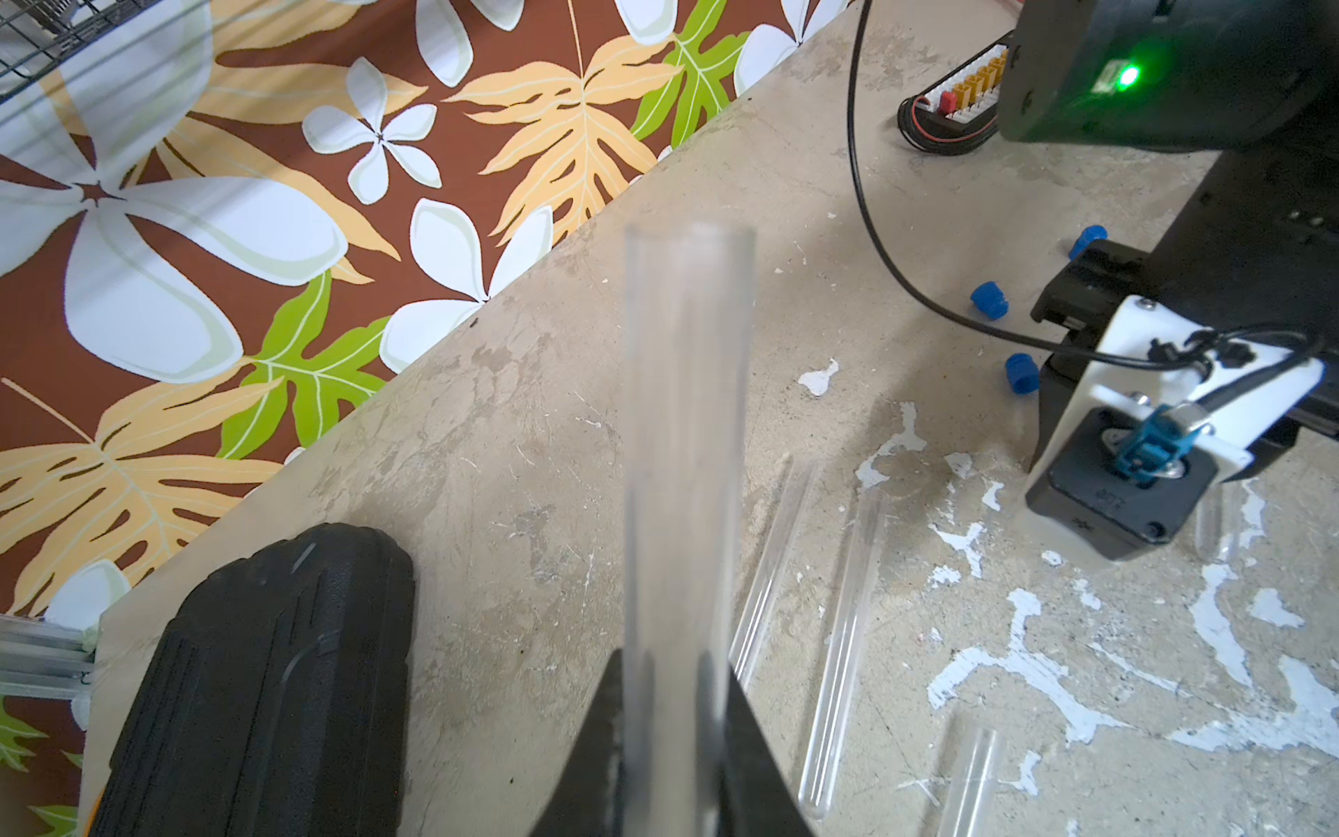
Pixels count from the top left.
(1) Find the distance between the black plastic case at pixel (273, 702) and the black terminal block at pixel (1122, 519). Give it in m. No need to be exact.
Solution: Roughly 0.37 m in a straight line.
